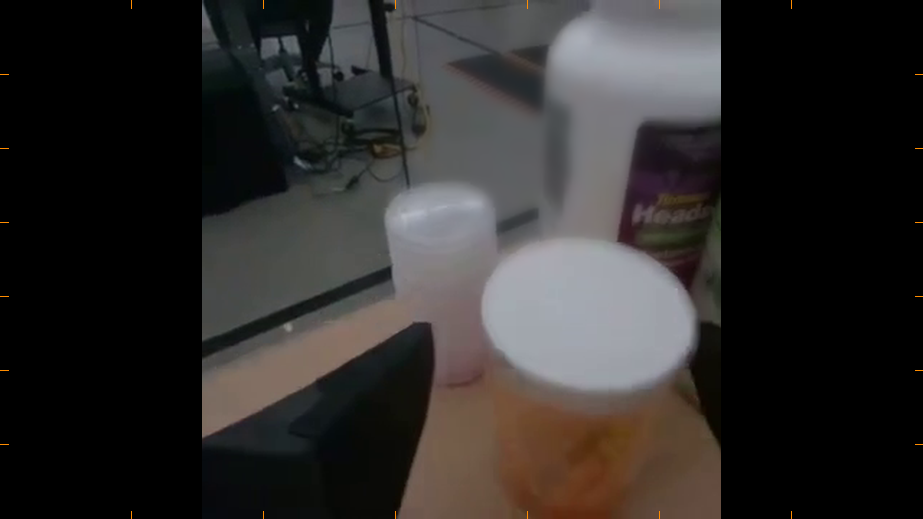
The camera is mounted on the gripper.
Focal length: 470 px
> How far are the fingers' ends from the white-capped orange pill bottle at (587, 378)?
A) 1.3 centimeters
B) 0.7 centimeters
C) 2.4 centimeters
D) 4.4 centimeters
C) 2.4 centimeters
